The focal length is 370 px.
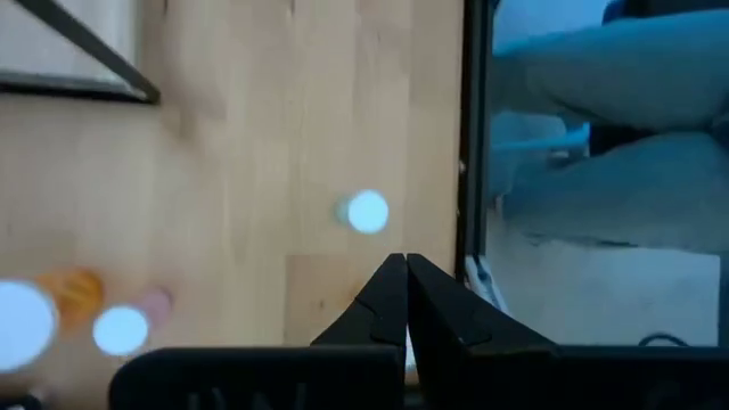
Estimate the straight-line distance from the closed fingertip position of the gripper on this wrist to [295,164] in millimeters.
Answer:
195

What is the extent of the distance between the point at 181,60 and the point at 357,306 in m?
0.264

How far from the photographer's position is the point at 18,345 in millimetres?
185

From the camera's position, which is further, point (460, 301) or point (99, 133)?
point (99, 133)

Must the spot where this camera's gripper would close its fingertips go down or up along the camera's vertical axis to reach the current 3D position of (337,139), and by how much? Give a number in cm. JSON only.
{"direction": "up", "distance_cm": 7.4}

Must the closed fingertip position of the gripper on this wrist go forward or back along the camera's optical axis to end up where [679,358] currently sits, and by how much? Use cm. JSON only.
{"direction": "back", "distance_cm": 7.5}

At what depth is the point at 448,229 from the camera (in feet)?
1.055

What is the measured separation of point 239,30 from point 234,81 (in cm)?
3.9

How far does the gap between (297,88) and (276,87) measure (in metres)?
0.016

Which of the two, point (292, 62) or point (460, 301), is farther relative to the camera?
point (292, 62)

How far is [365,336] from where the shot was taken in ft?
0.198

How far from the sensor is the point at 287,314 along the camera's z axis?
0.937 ft

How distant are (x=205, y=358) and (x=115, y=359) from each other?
28.7cm

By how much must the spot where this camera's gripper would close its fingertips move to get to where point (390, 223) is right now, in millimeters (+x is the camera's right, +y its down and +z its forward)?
(8, -7, 197)

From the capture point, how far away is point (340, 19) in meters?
0.292

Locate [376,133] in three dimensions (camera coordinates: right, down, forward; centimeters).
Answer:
(0.7, -6.2, 30.2)

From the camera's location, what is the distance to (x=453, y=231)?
1.064 feet

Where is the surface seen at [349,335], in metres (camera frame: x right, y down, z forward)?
(-0.003, 0.021, 0.061)

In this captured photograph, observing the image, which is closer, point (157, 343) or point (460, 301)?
point (460, 301)

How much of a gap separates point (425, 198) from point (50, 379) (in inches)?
11.75

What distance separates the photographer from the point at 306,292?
28.9 cm

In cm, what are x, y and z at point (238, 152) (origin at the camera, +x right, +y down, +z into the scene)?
(-9.6, -4.3, 27.4)

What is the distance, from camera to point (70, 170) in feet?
0.807

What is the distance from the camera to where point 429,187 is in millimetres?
316

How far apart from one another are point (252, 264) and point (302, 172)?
80 millimetres
